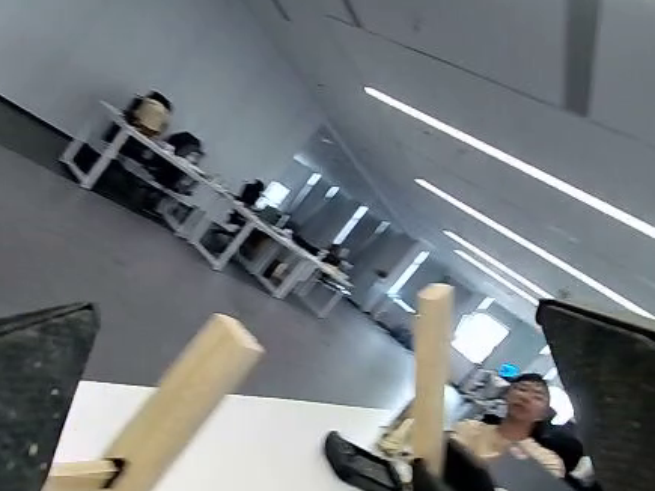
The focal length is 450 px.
Depth to point 330,452, please. about 78.5 centimetres
the camera and point 645,399 less than 3 centimetres apart? no
Guess how far point 27,466 is from the lens. about 7.0 centimetres
i need the depth for point 634,436 about 6.0 centimetres
